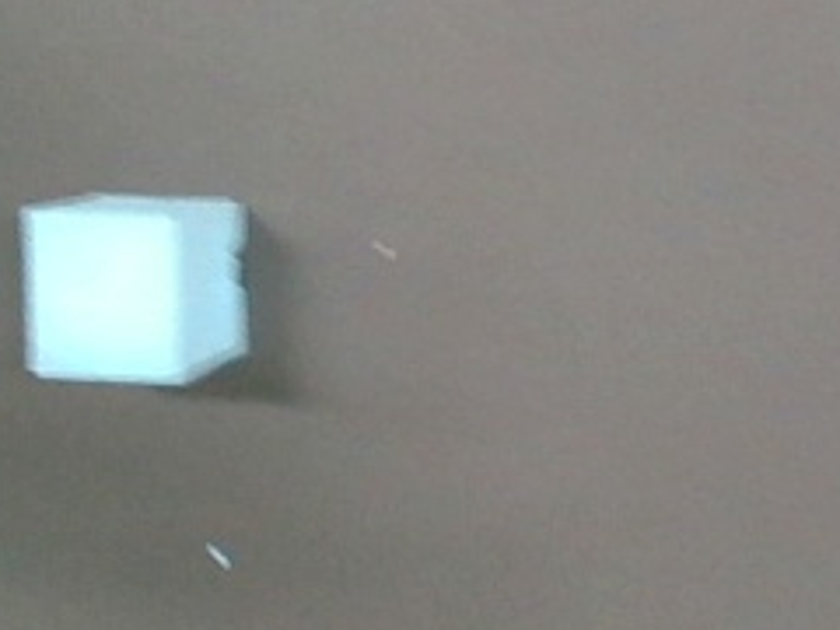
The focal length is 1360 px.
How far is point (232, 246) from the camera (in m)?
0.54
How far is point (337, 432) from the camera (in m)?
0.55
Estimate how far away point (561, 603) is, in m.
0.55
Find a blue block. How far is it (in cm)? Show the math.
Pixel: (134, 295)
Edges: (26, 290), (239, 290)
Apparent size = 239 - 26 = 213 px
Physical size ≈ 7.9 cm
Depth = focal length * physical size / apparent size = 1360 * 7.9 / 213 = 50.4 cm
